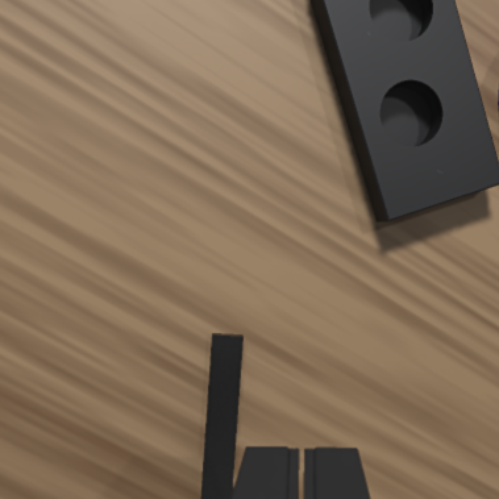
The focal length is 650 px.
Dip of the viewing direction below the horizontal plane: 85°
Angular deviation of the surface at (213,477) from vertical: 90°
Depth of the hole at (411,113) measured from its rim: 0.4 inches
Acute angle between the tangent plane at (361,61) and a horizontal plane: 0°
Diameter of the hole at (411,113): 0.7 inches
